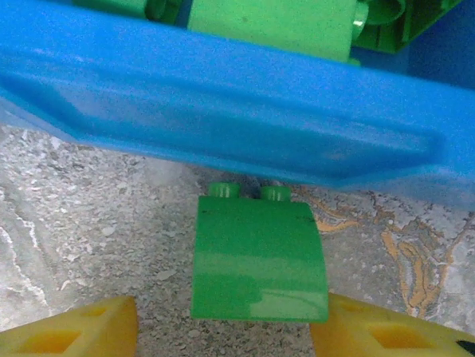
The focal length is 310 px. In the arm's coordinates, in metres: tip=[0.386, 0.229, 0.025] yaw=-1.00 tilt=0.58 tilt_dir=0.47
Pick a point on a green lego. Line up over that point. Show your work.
Green lego: pixel (260, 271)
Where the gripper would land: (224, 310)
Error right in the image: about 0.007 m
Error up in the image: about 0.015 m
Image right, in the arm's axes = (cos(yaw), sin(yaw)) = (cos(-1.00), sin(-1.00)) = (0.540, -0.841)
Image up, in the arm's axes = (-sin(yaw), cos(yaw)) = (0.841, 0.540)
Move = error right * image right + error up * image up = 0.007 * (0.540, -0.841) + 0.015 * (0.841, 0.540) = (0.016, 0.002) m
Goal = tip + move = (0.386, 0.229) + (0.016, 0.002) = (0.402, 0.231) m
Length of the move = sqrt(0.016^2 + 0.002^2) = 0.016 m
Lined up already (within 0.02 m)? 0.016 < 0.02, so yes
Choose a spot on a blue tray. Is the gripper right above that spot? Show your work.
Blue tray: pixel (91, 77)
Where the gripper would land: (224, 310)
Error right in the image: about -0.023 m
Error up in the image: about 0.047 m
Image right, in the arm's axes = (cos(yaw), sin(yaw)) = (cos(-1.00), sin(-1.00)) = (0.540, -0.841)
Image up, in the arm's axes = (-sin(yaw), cos(yaw)) = (0.841, 0.540)
Move = error right * image right + error up * image up = -0.023 * (0.540, -0.841) + 0.047 * (0.841, 0.540) = (0.027, 0.045) m
Goal = tip + move = (0.386, 0.229) + (0.027, 0.045) = (0.413, 0.274) m
Length of the move = sqrt(0.027^2 + 0.045^2) = 0.052 m
Lined up (within 0.02 m)? 0.052 >= 0.02, so no
